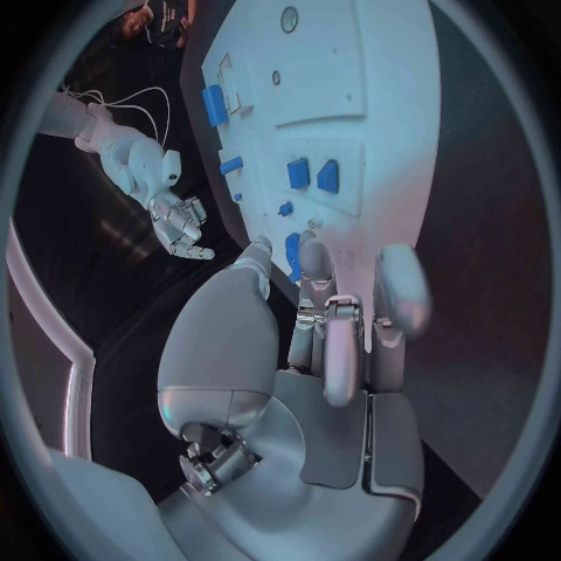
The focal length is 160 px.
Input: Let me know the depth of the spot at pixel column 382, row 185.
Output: ~10.2cm
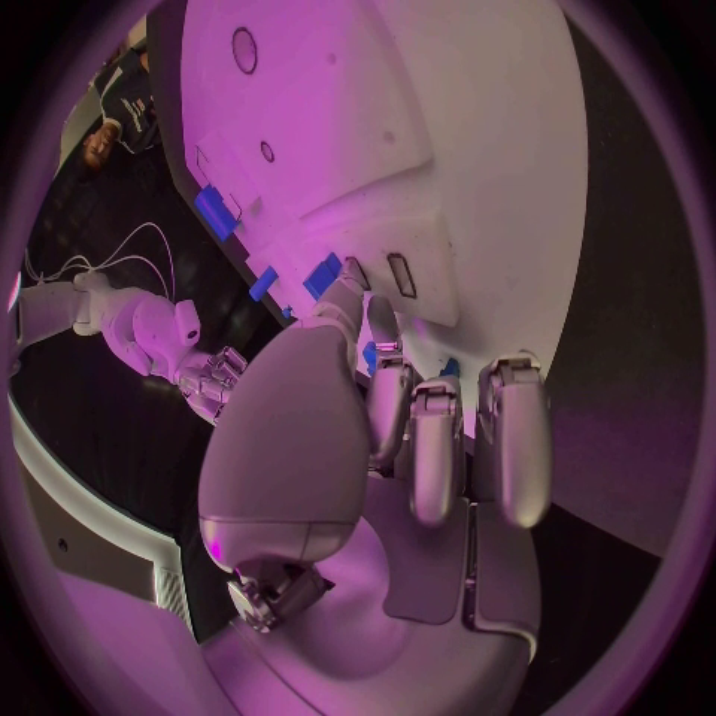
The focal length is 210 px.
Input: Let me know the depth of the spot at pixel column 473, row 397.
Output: ~15.1cm
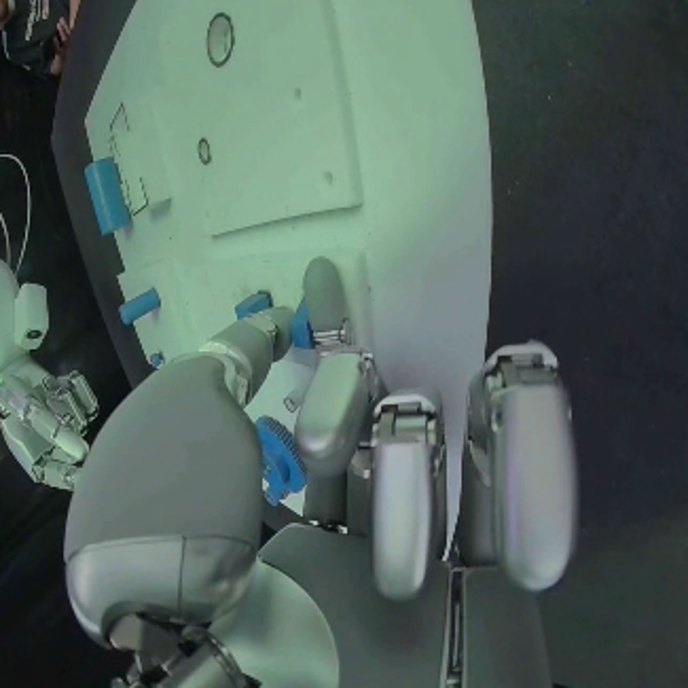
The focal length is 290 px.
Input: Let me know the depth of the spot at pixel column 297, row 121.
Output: ~10.8cm
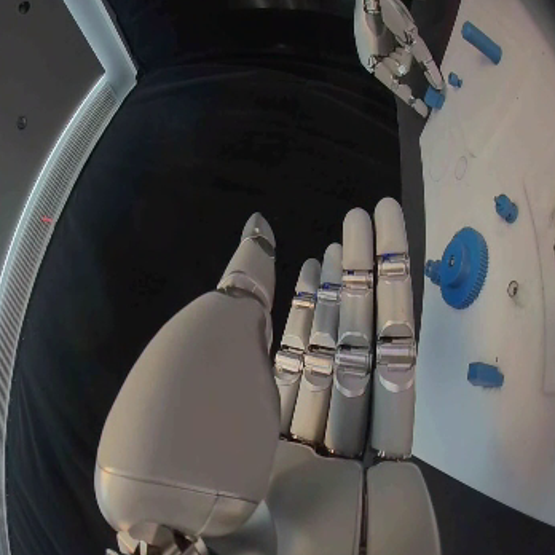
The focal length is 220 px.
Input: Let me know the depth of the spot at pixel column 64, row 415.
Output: ~45.2cm
